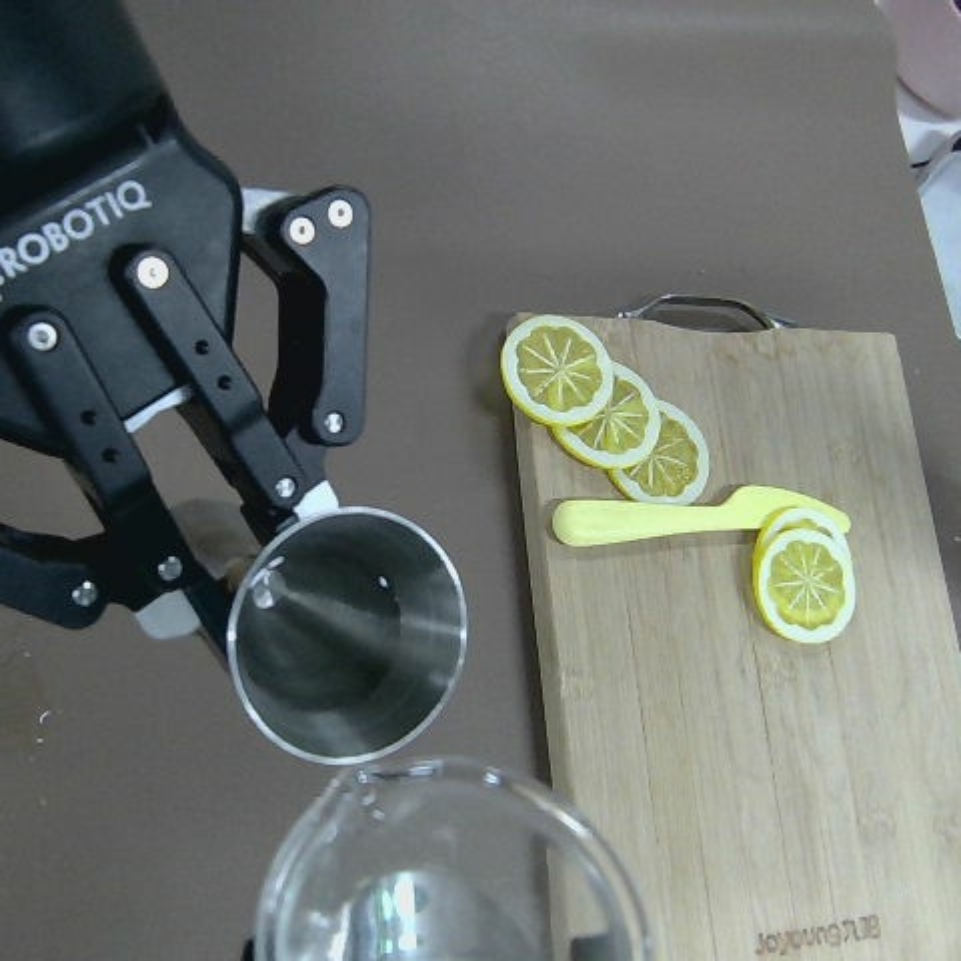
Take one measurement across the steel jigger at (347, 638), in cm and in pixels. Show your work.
Actual span ≈ 4.8 cm
Edge pixels: (331, 510), (364, 761)
Span in the image = √((364 - 331)² + (761 - 510)²) = 253 px
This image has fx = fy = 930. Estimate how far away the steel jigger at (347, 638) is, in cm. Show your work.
Depth = focal length · actual span / span in the image = 930 · 4.8 / 253 = 17.6 cm
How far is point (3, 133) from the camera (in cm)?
15.4
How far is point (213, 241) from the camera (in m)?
0.20
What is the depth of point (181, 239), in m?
0.19
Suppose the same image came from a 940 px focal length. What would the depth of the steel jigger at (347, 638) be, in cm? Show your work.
Depth = focal length · actual span / span in the image = 940 · 4.8 / 253 = 17.8 cm
